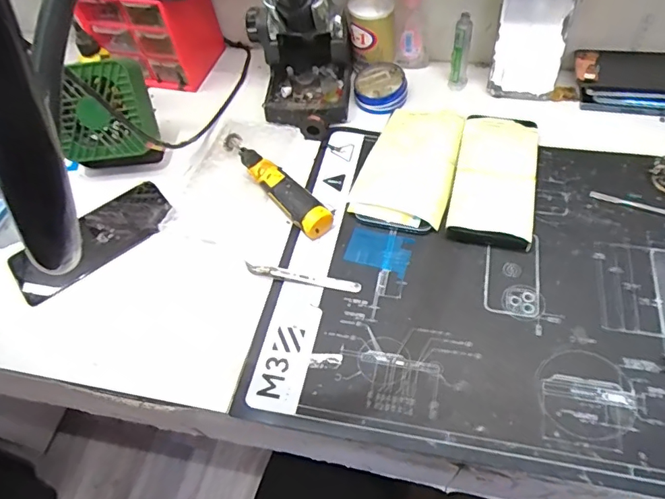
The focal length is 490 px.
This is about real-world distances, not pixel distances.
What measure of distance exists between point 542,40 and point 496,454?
0.432 metres

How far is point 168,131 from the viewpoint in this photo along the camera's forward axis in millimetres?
565

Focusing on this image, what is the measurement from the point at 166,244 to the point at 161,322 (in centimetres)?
12.1

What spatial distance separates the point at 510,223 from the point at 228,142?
31.2 centimetres

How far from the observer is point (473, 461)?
13.91 inches

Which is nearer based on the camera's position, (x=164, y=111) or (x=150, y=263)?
(x=150, y=263)

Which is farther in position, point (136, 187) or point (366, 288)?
point (136, 187)

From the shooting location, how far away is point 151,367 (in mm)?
619

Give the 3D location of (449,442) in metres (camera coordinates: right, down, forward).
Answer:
(0.088, 0.144, 0.358)

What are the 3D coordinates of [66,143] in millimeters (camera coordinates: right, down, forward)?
(-260, -103, 491)

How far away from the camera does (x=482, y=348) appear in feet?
1.307

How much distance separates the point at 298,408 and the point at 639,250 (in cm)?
33.9

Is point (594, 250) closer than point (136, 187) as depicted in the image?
Yes

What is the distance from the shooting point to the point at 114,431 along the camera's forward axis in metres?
1.120

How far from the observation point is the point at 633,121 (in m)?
0.528

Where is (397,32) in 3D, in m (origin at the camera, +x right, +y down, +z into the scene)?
(0.077, -0.257, 0.574)

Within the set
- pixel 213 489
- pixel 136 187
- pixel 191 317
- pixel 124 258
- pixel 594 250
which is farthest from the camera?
pixel 213 489

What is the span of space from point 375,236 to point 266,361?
158mm

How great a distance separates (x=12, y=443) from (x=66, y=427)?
0.371 feet

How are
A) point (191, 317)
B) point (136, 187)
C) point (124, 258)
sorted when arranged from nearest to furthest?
point (124, 258), point (136, 187), point (191, 317)

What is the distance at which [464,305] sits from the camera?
0.421 meters

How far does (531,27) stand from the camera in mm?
521

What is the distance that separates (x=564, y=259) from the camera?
437 millimetres
